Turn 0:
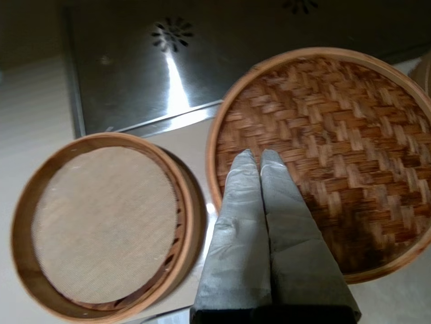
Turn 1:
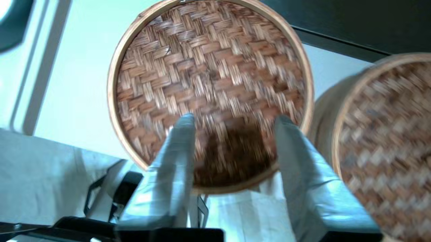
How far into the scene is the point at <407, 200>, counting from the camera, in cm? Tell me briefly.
Roughly 30.1 centimetres from the viewpoint.
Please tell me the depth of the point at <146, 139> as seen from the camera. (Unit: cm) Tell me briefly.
Somewhere near 29.7 centimetres.
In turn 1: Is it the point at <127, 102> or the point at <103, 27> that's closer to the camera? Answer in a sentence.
That's the point at <127, 102>.
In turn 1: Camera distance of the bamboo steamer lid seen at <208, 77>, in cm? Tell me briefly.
Looks like 29.9 centimetres.
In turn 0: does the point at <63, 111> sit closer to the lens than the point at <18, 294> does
No
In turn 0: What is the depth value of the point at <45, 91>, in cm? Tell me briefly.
Approximately 57.2 centimetres.
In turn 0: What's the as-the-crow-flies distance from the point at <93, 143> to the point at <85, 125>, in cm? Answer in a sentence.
I get 11.5 centimetres.
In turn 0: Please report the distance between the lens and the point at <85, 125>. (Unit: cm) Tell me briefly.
Approximately 54.5 centimetres.
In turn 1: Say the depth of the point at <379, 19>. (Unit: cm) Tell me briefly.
Somewhere near 37.0 centimetres.
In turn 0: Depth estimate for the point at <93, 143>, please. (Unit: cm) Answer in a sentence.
Its depth is about 45.1 centimetres.
